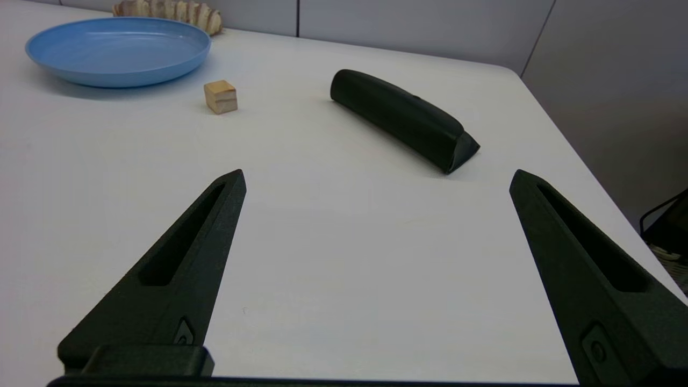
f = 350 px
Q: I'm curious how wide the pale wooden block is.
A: Approximately 0.034 m
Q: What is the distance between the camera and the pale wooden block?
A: Approximately 0.369 m
